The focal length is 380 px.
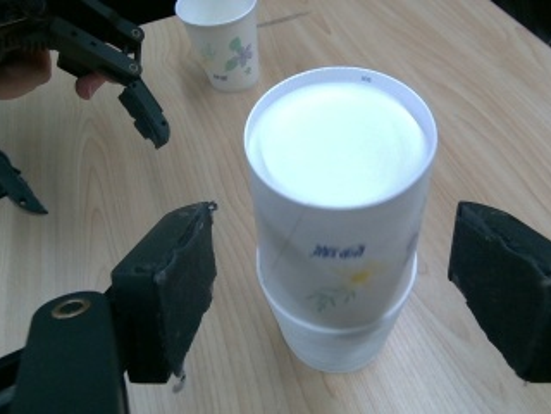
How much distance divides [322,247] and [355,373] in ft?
0.53

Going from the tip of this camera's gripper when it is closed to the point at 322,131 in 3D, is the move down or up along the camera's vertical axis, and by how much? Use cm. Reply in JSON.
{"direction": "up", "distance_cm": 2.9}

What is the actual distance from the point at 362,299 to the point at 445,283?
153 millimetres

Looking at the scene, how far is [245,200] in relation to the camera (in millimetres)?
314

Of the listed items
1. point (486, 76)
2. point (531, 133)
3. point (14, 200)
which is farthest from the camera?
point (486, 76)

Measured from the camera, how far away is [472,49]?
37.9 cm

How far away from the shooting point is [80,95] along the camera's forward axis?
24.8 centimetres

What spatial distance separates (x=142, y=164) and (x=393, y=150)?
29.1 centimetres

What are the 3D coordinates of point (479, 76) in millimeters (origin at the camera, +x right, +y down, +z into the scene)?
(203, -129, 356)

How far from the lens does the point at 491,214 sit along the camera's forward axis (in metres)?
0.09

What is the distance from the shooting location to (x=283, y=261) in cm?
12.4

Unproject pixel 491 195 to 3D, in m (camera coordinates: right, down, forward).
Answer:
(0.172, -0.009, 0.285)

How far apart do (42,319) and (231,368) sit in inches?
7.87

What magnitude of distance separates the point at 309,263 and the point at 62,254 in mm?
265

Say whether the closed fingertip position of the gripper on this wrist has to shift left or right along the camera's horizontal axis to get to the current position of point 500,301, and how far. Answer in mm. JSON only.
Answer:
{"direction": "right", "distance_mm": 30}

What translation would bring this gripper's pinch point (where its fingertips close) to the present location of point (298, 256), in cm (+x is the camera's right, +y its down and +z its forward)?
(-1.0, 0.9, 0.4)

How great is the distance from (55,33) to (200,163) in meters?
0.15

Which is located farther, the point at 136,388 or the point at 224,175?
the point at 224,175

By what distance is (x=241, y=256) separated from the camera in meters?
0.29

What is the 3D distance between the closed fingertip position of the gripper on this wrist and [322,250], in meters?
0.008

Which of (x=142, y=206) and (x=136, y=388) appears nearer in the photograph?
(x=136, y=388)

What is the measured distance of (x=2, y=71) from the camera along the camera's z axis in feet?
0.79

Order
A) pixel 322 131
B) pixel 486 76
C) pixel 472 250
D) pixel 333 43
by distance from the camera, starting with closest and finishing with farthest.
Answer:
pixel 472 250 < pixel 322 131 < pixel 486 76 < pixel 333 43

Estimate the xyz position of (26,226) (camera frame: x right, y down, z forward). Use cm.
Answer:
(-20.9, 1.7, 33.0)

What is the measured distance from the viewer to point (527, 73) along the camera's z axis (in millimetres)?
351

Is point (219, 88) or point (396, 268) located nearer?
point (396, 268)

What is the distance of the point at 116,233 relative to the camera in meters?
0.31
